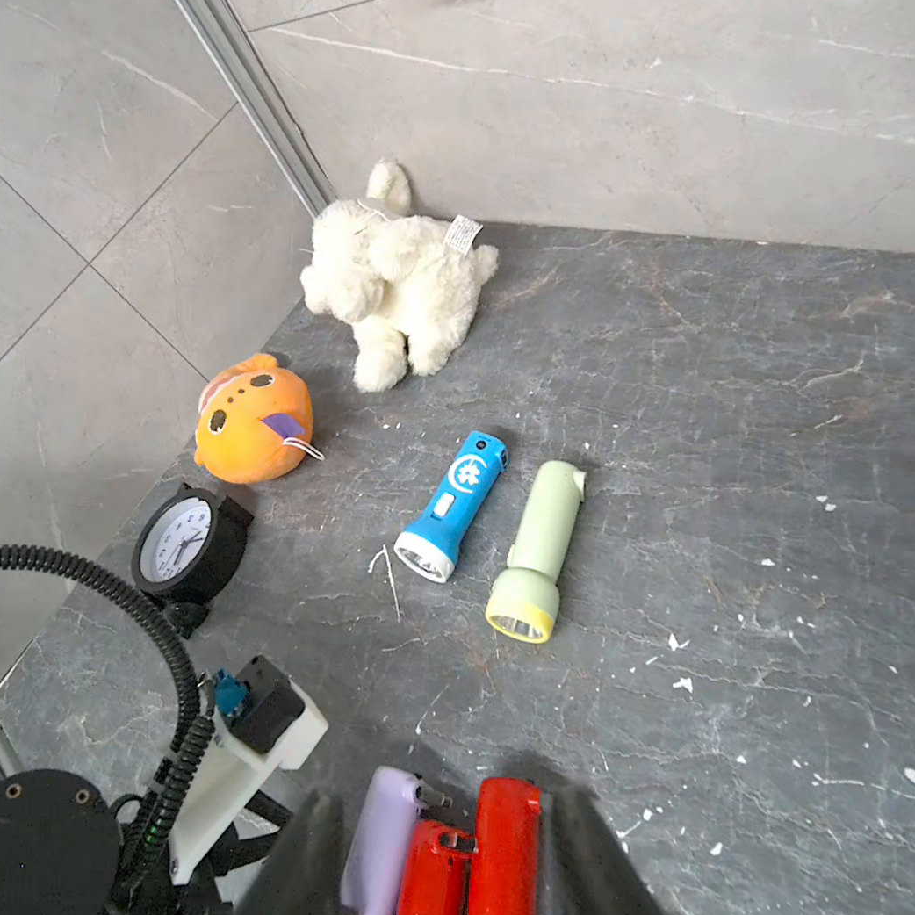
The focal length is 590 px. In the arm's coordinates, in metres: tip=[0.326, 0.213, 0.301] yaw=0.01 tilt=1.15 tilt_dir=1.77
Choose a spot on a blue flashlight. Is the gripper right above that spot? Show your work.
Blue flashlight: at (427, 546)
Where the gripper would land: (661, 912)
Offset right in the image ≈ -0.122 m
Offset up in the image ≈ 0.205 m
Image right, in the arm's axes = (cos(yaw), sin(yaw)) = (cos(0.01), sin(0.01)) = (1.000, 0.010)
Image up, in the arm's axes = (-sin(yaw), cos(yaw)) = (-0.010, 1.000)
Move = offset right × image right + offset up × image up = -0.122 × (1.000, 0.010) + 0.205 × (-0.010, 1.000) = (-0.124, 0.204) m
Target = tip + move = (0.326, 0.213) + (-0.124, 0.204) = (0.202, 0.417) m
Length of the move = √((-0.124)² + 0.204²) = 0.239 m
Lined up (within 0.02 m)? 0.239 ≥ 0.02, so no
